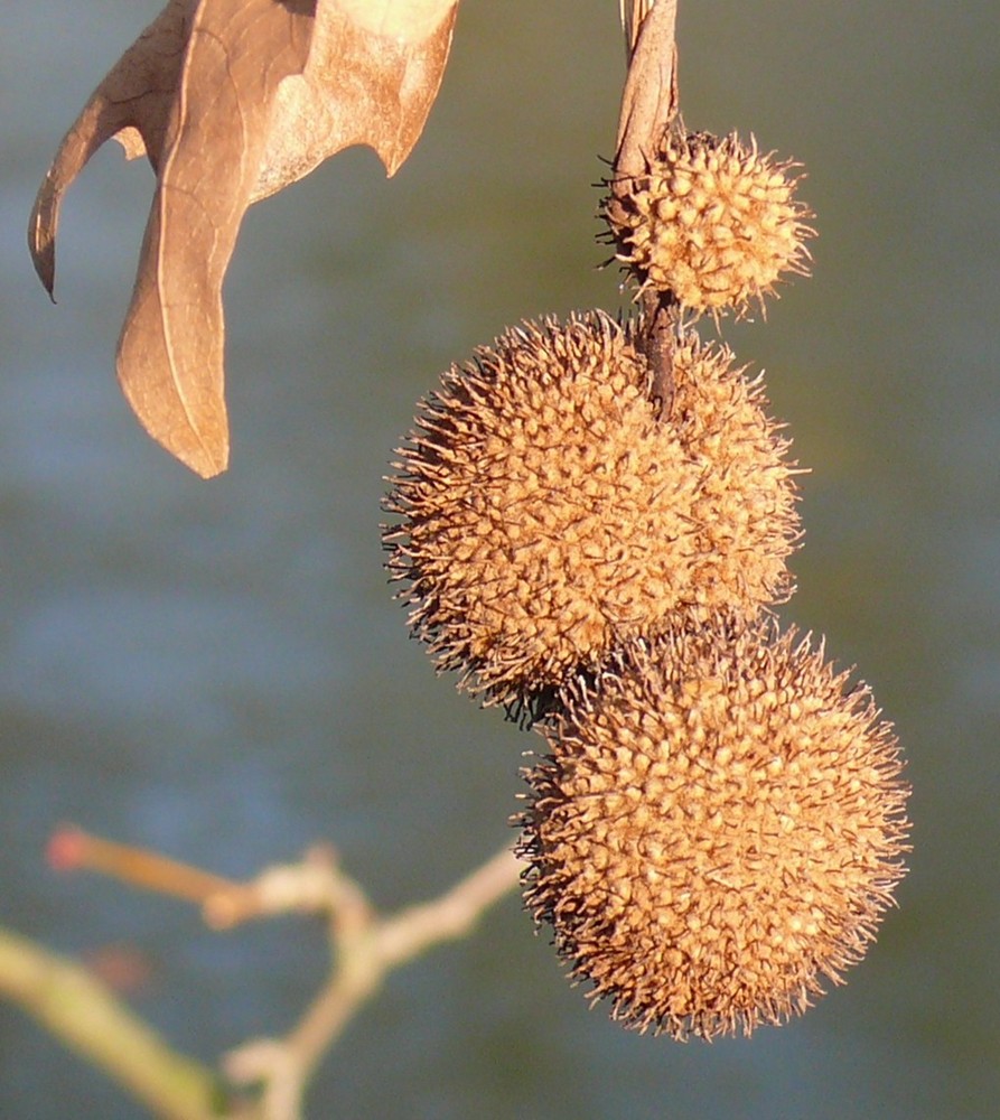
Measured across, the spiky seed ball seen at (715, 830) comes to 2.9cm.
